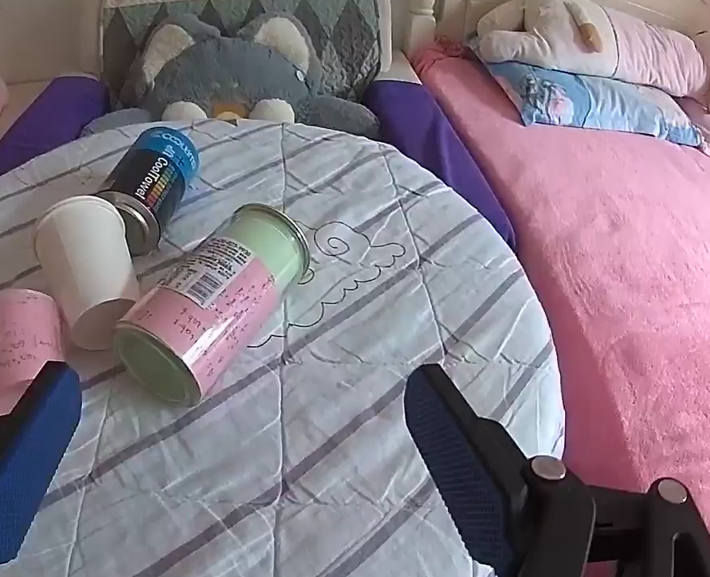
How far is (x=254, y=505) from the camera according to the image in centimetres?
24.2

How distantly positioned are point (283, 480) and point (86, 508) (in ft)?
0.360

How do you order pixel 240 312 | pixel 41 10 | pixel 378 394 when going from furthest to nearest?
pixel 41 10, pixel 378 394, pixel 240 312

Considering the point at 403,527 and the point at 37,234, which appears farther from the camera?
the point at 37,234

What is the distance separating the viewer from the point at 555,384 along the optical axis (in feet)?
1.110

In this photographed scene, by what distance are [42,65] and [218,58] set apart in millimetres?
687

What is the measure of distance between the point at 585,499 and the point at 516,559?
17mm

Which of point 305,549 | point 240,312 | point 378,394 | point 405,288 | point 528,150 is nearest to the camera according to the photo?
point 305,549

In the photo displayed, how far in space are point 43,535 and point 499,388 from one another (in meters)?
0.291

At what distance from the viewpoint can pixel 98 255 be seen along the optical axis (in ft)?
0.933

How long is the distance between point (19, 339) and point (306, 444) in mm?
175

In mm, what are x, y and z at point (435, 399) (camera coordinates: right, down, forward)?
(19, 25, 108)

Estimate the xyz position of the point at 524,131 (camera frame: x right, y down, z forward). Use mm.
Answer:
(368, -311, 953)

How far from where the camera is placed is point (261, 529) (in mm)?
233

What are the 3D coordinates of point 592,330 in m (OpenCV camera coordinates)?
(0.318, 0.060, 0.597)

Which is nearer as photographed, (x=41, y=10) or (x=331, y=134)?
(x=331, y=134)

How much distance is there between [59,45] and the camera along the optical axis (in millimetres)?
1093

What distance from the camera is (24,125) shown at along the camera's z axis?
0.767 metres

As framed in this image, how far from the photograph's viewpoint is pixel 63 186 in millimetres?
417

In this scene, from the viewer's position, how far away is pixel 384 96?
988mm

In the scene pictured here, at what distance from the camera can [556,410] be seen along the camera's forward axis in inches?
12.85

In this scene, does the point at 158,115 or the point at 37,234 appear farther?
the point at 158,115

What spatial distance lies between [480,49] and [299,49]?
45.6 centimetres
